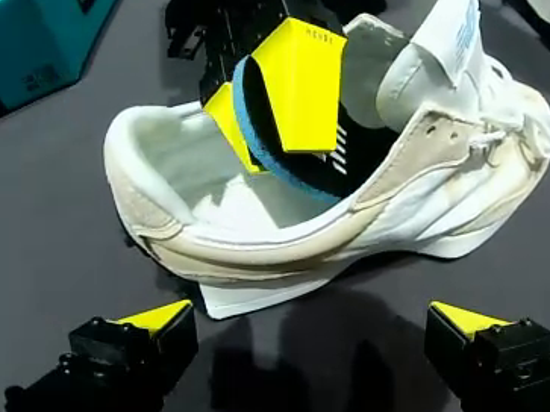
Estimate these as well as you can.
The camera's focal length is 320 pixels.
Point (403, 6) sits 311 mm from the camera.
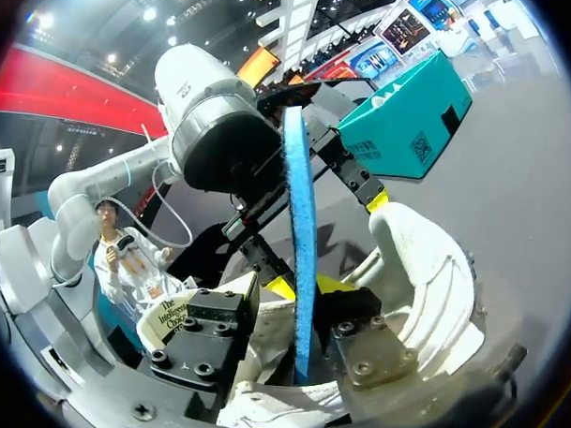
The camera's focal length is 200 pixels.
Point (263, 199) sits 173 mm from the camera.
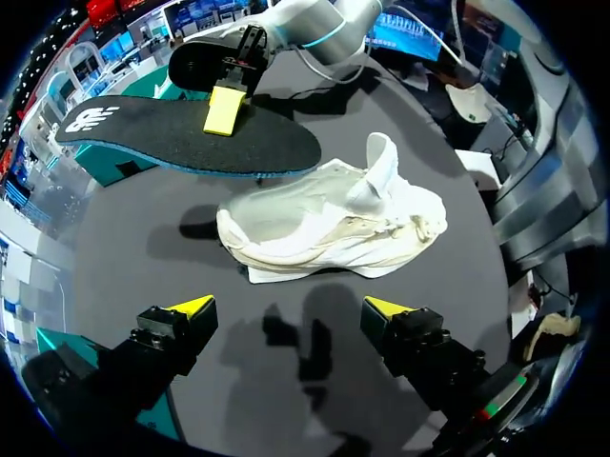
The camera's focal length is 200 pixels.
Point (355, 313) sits 229 mm from the camera.
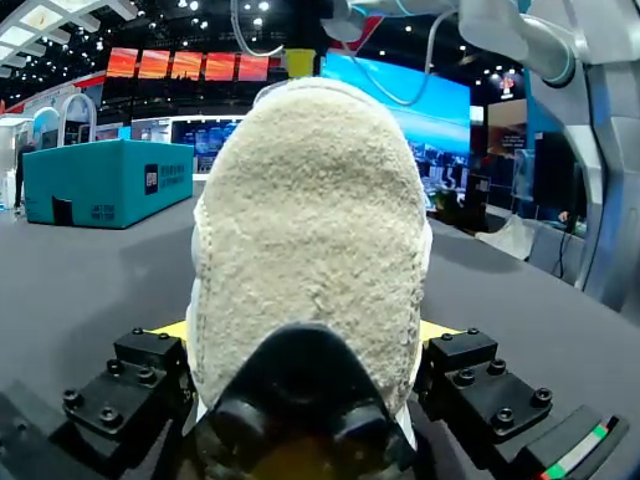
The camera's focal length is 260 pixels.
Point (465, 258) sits 322 mm from the camera.
